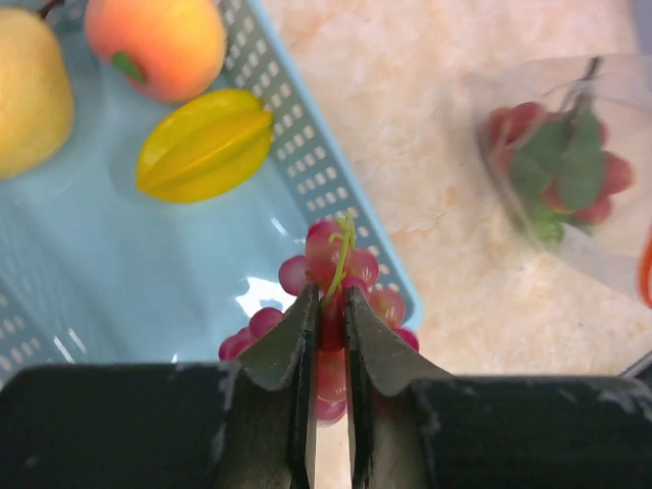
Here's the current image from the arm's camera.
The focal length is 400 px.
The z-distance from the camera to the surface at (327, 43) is 35 cm.
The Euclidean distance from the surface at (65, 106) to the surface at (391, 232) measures 26 cm.
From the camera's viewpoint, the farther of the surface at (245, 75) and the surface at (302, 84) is the surface at (245, 75).
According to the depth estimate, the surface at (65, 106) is 22 cm from the camera.
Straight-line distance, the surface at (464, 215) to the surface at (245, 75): 25 cm.
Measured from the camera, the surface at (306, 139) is 26 cm away.
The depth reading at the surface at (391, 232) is 36 cm.
